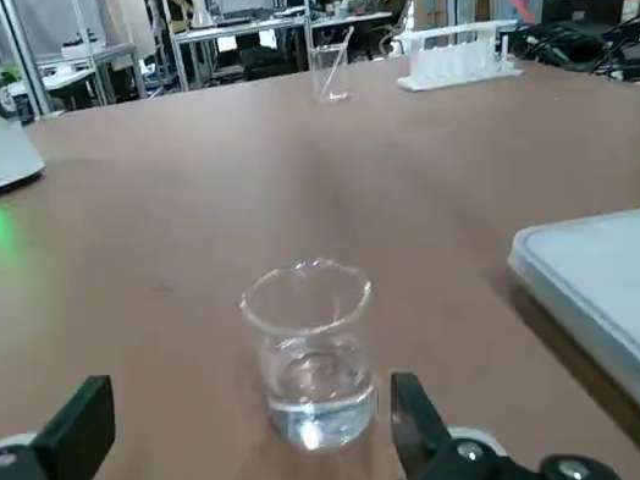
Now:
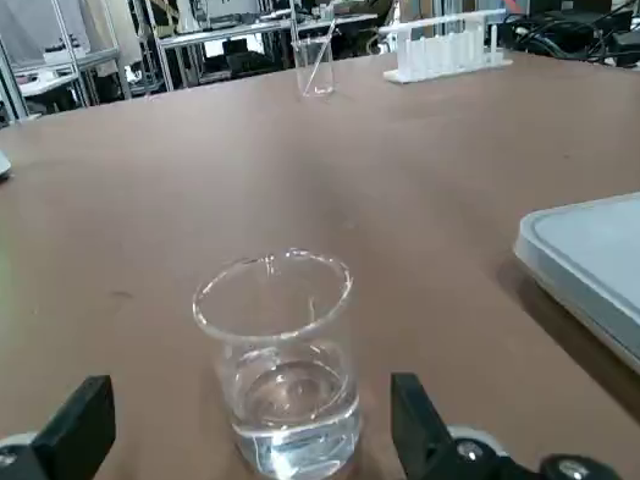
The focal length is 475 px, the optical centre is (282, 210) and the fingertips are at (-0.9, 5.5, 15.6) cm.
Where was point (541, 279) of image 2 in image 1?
[533, 291]
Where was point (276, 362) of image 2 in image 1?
[304, 351]
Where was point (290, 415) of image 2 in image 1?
[315, 394]
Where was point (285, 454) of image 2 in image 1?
[310, 425]
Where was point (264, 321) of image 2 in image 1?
[296, 318]
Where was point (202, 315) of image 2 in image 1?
[250, 311]
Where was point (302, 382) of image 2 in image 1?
[325, 368]
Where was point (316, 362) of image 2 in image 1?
[337, 352]
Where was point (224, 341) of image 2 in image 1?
[265, 332]
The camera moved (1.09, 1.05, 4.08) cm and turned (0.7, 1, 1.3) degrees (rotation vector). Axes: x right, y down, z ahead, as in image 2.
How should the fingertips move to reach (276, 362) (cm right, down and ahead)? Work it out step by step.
Match in image 1: (304, 351)
Lens distortion: small
With the camera's turn undone = (304, 351) rotated by (-0.7, -1, -1.3) degrees = (299, 357)
Disparity in x = 299 - 276 = 23 px
Pixels from centre = 299 - 282 = 17 px
Depth = (focal length · move right - pixels from centre · move ahead) / disparity = (475 · 1.09 - 17 · 4.08) / 23 = (517.75 - 69.36) / 23 = 448.39 / 23 = 19.5 cm
Right of the camera = (x - centre x) · depth / focal length = (276 - 282) · 19.5 / 475 = -0.2 cm
Down from the camera = (y - centre y) · depth / focal length = (362 - 210) · 19.5 / 475 = 6.2 cm
Offset = (right, down, depth) - fingertips = (-0.2, 6.2, 19.5) - (-0.9, 5.5, 15.6) = (0.7, 0.7, 3.9) cm
Between the fingers? no
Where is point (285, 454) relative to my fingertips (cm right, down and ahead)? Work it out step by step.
Match in image 1: (310, 425)
Lens distortion: small
With the camera's turn undone = (310, 425) rotated by (-0.7, -1, -1.3) degrees = (307, 431)
Disparity in y = 431 - 454 = -23 px
Pixels from centre = 431 - 210 = 221 px
Depth = (focal length · move down - pixels from centre · move ahead) / disparity = (475 · 1.05 - 221 · 4.08) / (-23) = (498.75 - 901.68) / (-23) = -402.93 / (-23) = 17.5 cm
Right of the camera = (x - centre x) · depth / focal length = (285 - 282) · 17.5 / 475 = 0.1 cm
Down from the camera = (y - centre y) · depth / focal length = (454 - 210) · 17.5 / 475 = 9.0 cm
Offset = (right, down, depth) - fingertips = (0.1, 9.0, 17.5) - (-0.9, 5.5, 15.6) = (1.0, 3.5, 1.9) cm
Between the fingers? no
